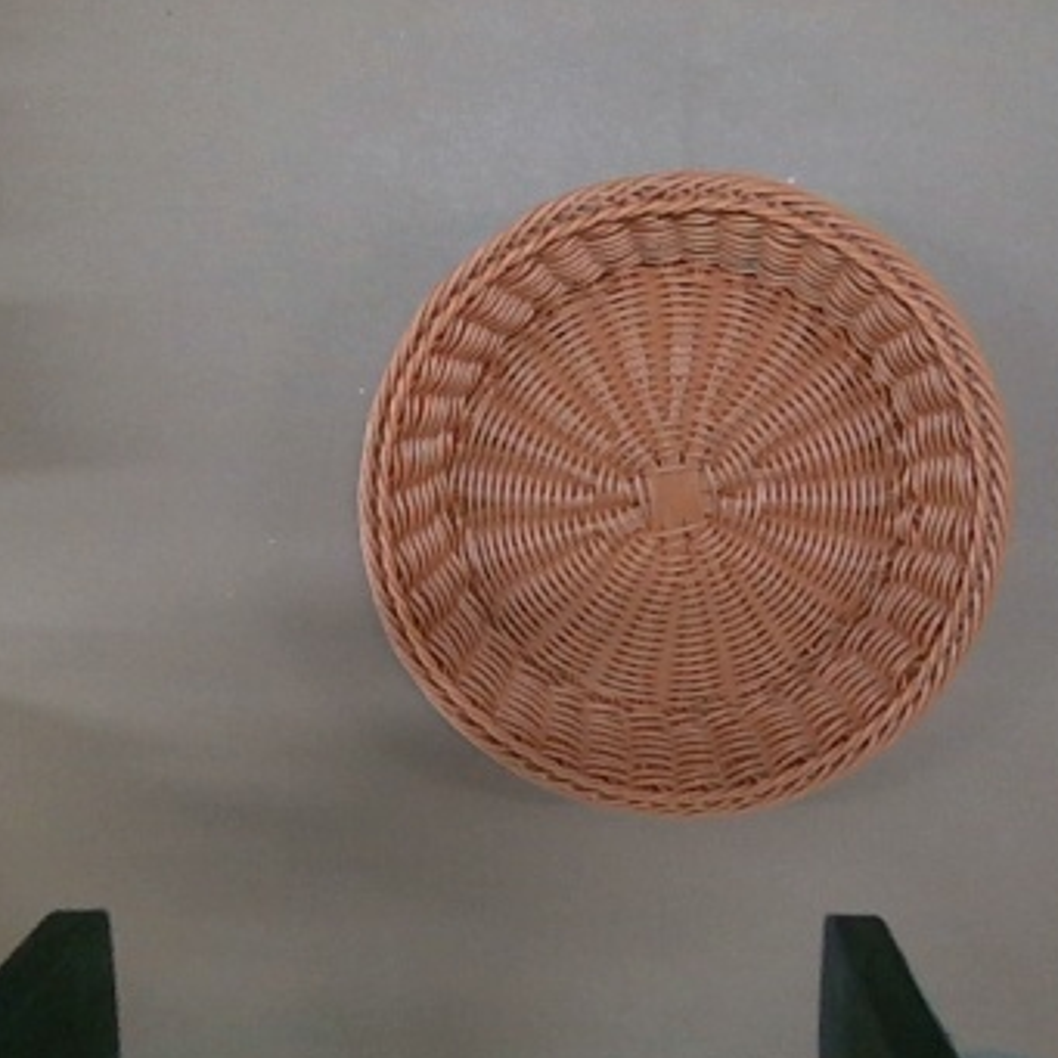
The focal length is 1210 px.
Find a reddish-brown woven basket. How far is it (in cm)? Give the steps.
Position in the image: (687, 476)
Opposite edges: (361, 494), (1006, 494)
Apparent size = 1006 - 361 = 645 px
Real size ≈ 28.9 cm
Depth = focal length · real size / apparent size = 1210 · 28.9 / 645 = 54.2 cm
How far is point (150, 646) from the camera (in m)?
0.62
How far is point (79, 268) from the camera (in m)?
0.58
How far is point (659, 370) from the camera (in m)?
0.57
